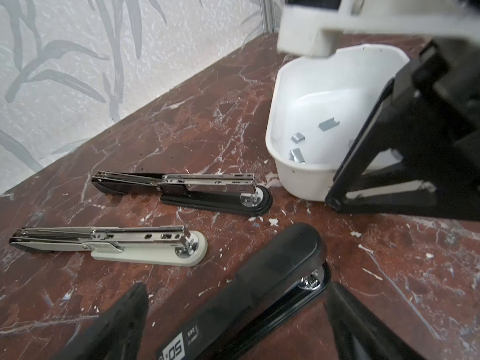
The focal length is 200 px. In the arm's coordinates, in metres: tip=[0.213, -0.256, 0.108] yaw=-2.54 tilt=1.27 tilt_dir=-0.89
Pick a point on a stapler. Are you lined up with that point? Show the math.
Stapler: at (199, 188)
Spot straight below the gripper: (266, 338)
Gap right in the image ≈ -0.066 m
Gap up in the image ≈ 0.145 m
Image right, in the arm's axes = (cos(yaw), sin(yaw)) = (cos(-2.54), sin(-2.54)) = (-0.824, -0.566)
Image up, in the arm's axes = (-sin(yaw), cos(yaw)) = (0.566, -0.824)
Move = gap right * image right + gap up * image up = -0.066 * (-0.824, -0.566) + 0.145 * (0.566, -0.824) = (0.136, -0.082) m
Target = tip + move = (0.213, -0.256) + (0.136, -0.082) = (0.349, -0.338) m
Length of the move = sqrt(0.136^2 + (-0.082)^2) = 0.159 m
Lined up (within 0.02 m)? 0.159 >= 0.02, so no
